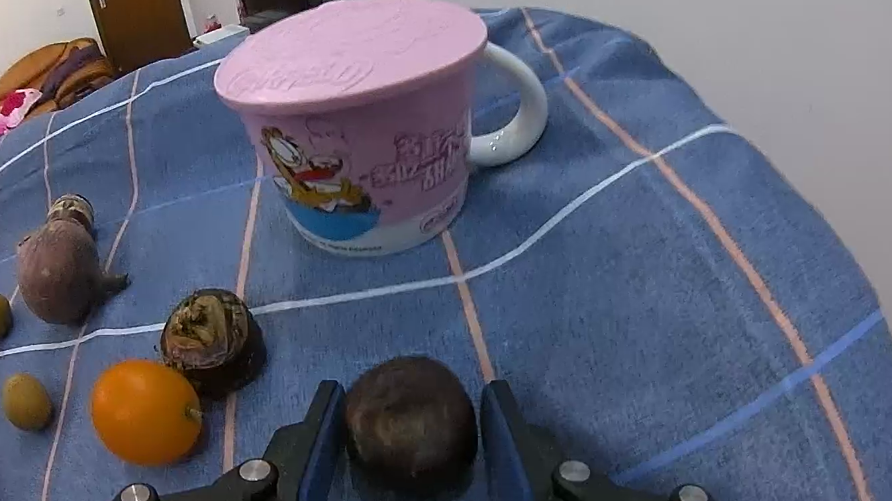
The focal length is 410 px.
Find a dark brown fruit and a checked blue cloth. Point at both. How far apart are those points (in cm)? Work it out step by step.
Dark brown fruit: pixel (411, 424), depth ~ 10.1 cm
Checked blue cloth: pixel (641, 293), depth ~ 11.0 cm
Difference across the image ~ 7.7 cm
Depth difference = 11.0 - 10.1 = 0.9 cm
Straight-line distance = sqrt(difference across the image**2 + depth difference**2) = sqrt(7.7**2 + 0.9**2) = 7.8 cm
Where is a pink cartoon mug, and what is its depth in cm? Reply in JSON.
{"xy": [366, 139], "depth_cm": 12.2}
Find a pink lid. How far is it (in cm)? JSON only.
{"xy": [352, 55], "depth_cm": 12.0}
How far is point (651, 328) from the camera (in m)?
0.104
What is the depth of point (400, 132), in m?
0.123
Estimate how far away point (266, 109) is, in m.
0.110
